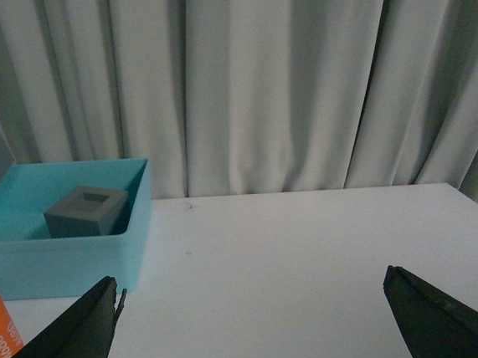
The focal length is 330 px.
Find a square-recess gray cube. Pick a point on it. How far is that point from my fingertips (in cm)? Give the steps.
Where the fingertips would meet: at (236, 279), depth ≈ 10.0 cm
Square-recess gray cube: at (89, 211), depth ≈ 49.7 cm
Forward = object depth − fingertip depth = 49.7 − 10.0 = 39.7 cm
Right of the fingertips ≈ -18.8 cm
Down from the fingertips ≈ -1.3 cm
Total distance = √(forward² + right² + down²) = √(39.7² + (-18.8)² + (-1.3)²) = 43.9 cm
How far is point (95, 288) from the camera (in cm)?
9.0
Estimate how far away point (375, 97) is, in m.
0.577
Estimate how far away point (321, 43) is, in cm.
52.5
